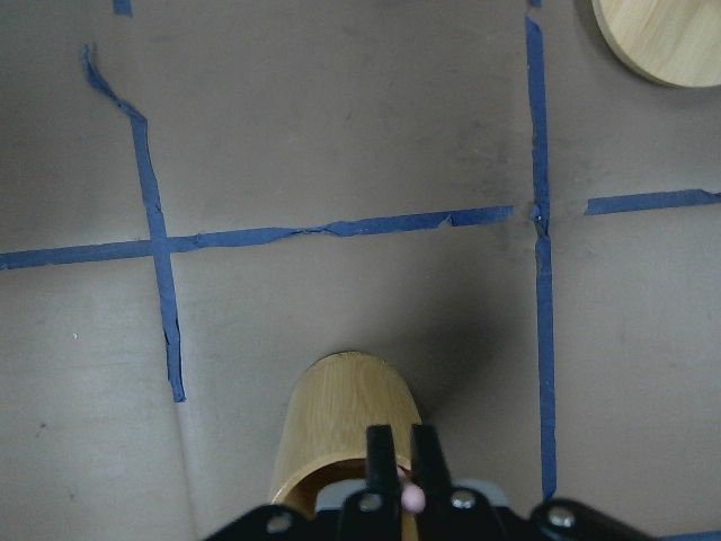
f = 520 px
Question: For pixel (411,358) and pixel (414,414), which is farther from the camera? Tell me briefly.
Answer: Pixel (411,358), I'd say.

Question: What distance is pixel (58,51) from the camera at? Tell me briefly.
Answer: Maybe 300 mm.

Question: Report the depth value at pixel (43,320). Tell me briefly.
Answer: 326 mm.

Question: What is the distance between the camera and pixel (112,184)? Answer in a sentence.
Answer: I'd say 313 mm.

